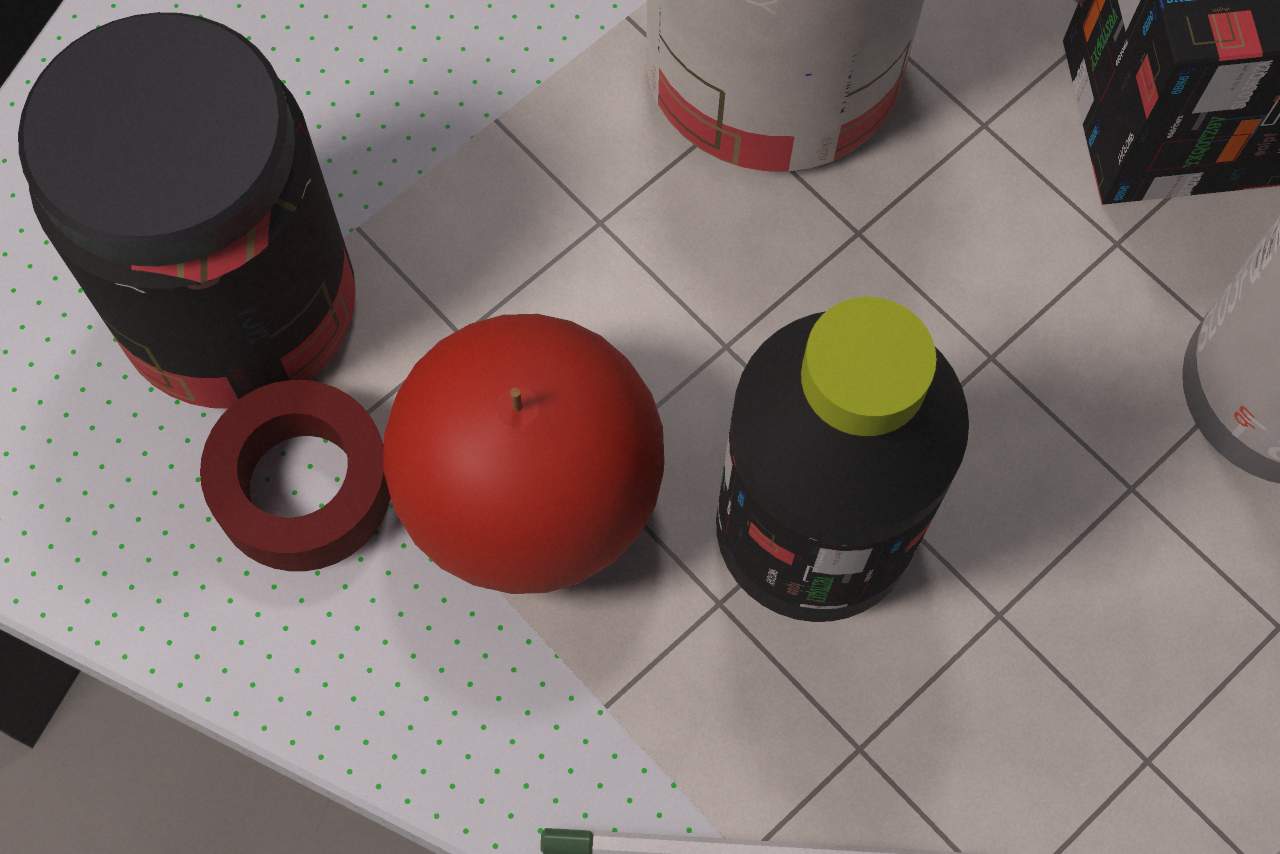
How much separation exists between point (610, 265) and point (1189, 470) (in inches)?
7.40

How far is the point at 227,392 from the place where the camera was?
0.529 m

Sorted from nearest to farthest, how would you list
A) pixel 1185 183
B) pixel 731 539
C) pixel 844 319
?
pixel 844 319 < pixel 731 539 < pixel 1185 183

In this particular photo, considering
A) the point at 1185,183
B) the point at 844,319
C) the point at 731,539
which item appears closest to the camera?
the point at 844,319

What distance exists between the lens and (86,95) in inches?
18.04

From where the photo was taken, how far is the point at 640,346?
555 mm

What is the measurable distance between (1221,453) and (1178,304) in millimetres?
50

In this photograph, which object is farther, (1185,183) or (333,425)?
(1185,183)

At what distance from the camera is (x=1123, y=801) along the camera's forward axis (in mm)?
507

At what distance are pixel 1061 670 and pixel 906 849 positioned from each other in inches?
2.78

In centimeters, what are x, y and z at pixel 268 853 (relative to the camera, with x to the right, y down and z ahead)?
(-27.0, 31.0, 130.5)

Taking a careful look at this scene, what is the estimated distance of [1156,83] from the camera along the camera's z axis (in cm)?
51.3

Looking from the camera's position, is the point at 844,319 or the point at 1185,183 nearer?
the point at 844,319

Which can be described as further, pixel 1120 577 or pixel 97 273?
pixel 1120 577

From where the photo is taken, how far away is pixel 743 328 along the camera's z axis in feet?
1.830

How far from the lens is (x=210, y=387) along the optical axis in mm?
525

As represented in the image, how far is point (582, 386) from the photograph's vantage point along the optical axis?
47.6 cm

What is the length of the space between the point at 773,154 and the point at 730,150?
14 mm

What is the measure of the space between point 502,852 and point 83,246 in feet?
0.654

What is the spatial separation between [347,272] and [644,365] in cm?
9.4

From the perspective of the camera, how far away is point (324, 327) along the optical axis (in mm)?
529

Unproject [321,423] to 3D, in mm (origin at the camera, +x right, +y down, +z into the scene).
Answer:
(-94, -1, 530)

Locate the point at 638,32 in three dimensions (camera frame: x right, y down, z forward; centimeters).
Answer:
(-0.1, -13.1, 59.5)
